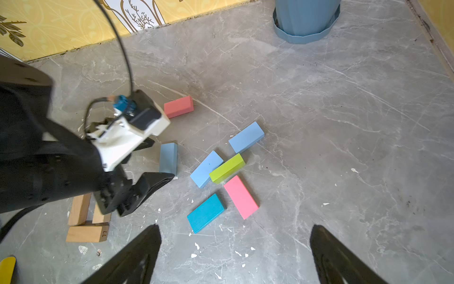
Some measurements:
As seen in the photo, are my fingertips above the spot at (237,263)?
Yes
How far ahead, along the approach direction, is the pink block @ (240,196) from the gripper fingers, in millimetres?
131 millimetres
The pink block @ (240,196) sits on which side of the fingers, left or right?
Right
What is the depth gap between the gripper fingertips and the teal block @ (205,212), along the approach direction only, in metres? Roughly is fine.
0.12 metres
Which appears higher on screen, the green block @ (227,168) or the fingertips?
The green block @ (227,168)
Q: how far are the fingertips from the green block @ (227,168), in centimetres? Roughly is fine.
17 centimetres
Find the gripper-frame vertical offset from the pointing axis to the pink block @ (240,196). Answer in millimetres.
98 millimetres down
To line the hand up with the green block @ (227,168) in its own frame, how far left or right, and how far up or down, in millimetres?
9 millimetres left and 64 millimetres down
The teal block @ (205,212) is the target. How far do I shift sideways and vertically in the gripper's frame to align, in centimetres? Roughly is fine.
4 centimetres left and 12 centimetres down
